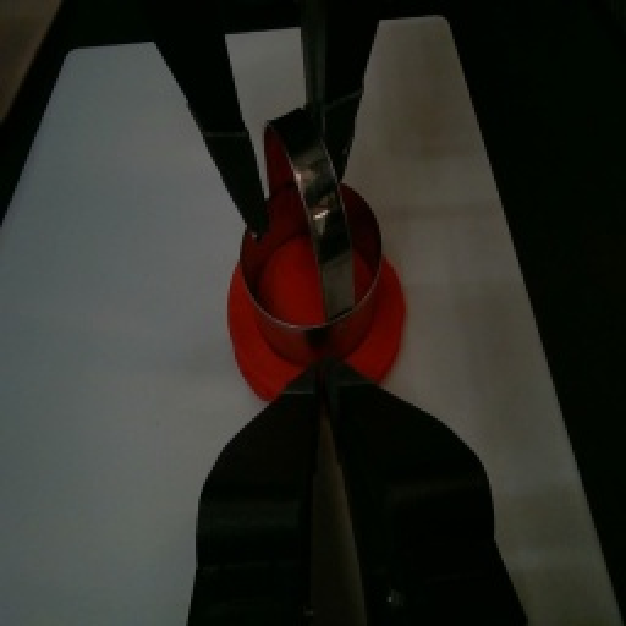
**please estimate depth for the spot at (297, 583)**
68 mm

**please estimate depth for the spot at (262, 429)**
93 mm

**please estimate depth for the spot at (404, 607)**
65 mm

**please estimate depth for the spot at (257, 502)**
71 mm

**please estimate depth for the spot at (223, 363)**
176 mm

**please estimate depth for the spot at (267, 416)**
99 mm

